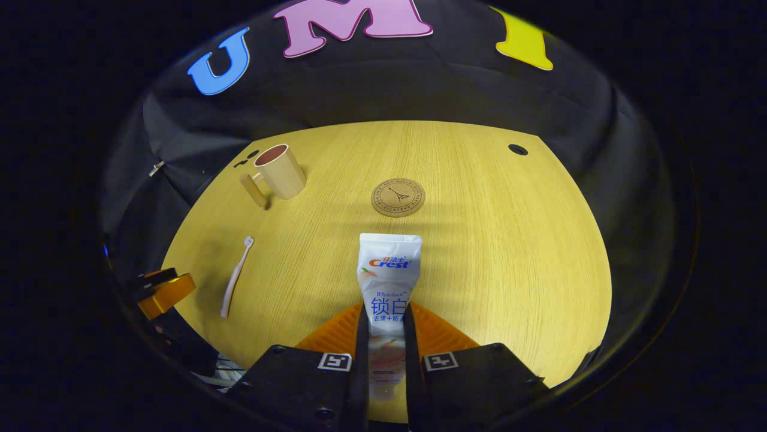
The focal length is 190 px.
- Of the toothbrush and the white toothpaste tube seen at (390, 251), which one is farther from the camera?
[a] the white toothpaste tube
[b] the toothbrush
- b
- Does the coaster have a width larger than 8 inches?
[a] Yes
[b] No
- b
- Estimate, in the real 3D scene, the distance from the white toothpaste tube seen at (390, 251) to the toothbrush seen at (248, 239).
[a] 12 inches
[b] 6 inches
- a
